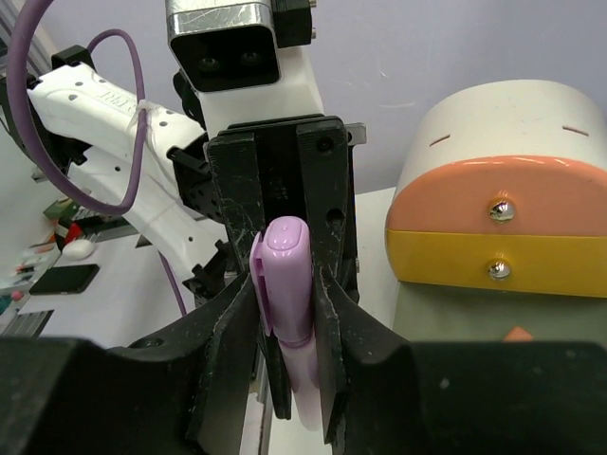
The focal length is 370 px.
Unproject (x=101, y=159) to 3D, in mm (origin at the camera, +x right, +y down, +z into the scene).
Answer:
(-230, -84, 420)

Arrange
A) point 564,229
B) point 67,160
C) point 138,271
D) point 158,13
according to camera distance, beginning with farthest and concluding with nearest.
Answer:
point 138,271 > point 158,13 > point 67,160 > point 564,229

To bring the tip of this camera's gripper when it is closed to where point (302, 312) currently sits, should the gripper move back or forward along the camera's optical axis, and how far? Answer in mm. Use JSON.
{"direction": "back", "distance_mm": 25}

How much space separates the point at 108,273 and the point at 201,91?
2.463ft

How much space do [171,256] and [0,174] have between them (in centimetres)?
234.7

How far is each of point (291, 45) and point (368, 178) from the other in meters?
0.63

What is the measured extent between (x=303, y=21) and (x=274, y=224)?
0.09 metres

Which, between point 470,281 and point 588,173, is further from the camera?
point 470,281

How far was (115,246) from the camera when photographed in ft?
2.87

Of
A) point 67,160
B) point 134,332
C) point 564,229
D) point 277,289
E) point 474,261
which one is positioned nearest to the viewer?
point 277,289

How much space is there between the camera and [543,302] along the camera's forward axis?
1.385ft

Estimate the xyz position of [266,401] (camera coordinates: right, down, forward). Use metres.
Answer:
(-0.047, 0.216, 0.475)

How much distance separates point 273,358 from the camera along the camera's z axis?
0.494 feet

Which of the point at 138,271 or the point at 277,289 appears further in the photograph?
the point at 138,271

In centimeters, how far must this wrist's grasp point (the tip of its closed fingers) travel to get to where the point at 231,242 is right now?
3.5

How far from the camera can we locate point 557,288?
1.195 feet

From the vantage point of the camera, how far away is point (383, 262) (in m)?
0.60

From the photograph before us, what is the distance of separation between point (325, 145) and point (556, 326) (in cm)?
38.7

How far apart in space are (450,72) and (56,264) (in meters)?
0.94

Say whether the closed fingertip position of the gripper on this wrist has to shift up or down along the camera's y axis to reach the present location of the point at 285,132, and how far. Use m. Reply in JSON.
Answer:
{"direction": "up", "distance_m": 0.063}

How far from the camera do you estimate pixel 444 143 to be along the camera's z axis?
361mm

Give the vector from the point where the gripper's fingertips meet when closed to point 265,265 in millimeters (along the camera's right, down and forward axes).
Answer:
(-6, -7, -35)

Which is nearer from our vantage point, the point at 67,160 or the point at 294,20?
the point at 294,20

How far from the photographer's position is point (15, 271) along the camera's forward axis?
2.09 m

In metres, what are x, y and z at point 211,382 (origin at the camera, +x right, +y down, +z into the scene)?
(-0.017, 0.027, 0.067)

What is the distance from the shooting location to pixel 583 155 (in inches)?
11.60

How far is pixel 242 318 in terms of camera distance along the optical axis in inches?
3.98
